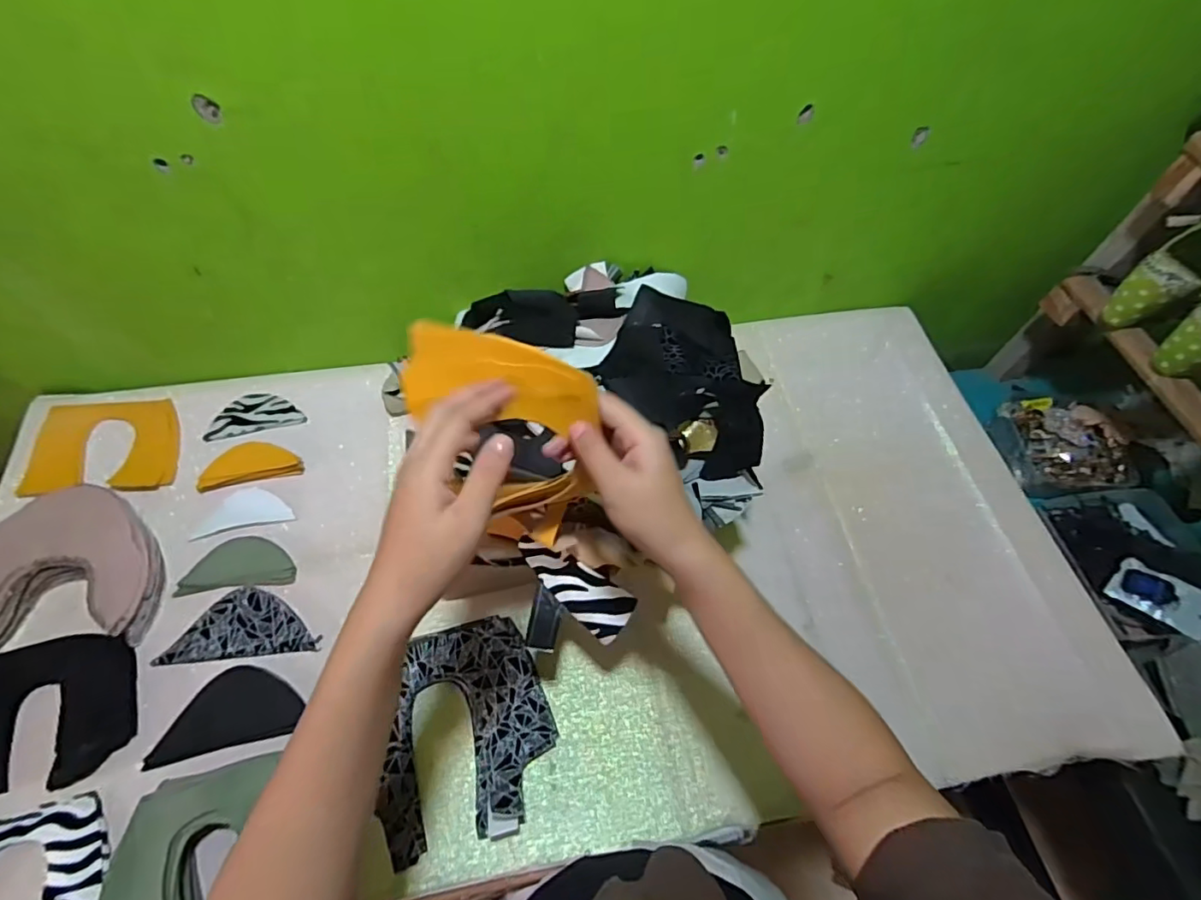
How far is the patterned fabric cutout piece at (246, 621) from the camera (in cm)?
59.3
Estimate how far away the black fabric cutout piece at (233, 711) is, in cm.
55.2
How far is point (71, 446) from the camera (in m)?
0.674
